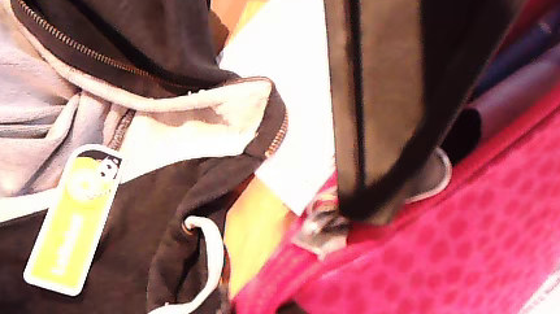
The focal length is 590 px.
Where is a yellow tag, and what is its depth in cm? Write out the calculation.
Location: (57, 266)
Edges: (50, 288), (102, 145)
Apparent size = √((102 − 50)² + (288 − 145)²) = 152 px
Real size ≈ 10.1 cm
Distance from the camera = focal length × real size / apparent size = 590 × 10.1 / 152 = 39.2 cm
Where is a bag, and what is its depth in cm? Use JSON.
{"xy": [502, 195], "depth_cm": 14.8}
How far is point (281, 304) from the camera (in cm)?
11.5
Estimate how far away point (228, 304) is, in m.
0.118
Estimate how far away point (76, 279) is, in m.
0.372
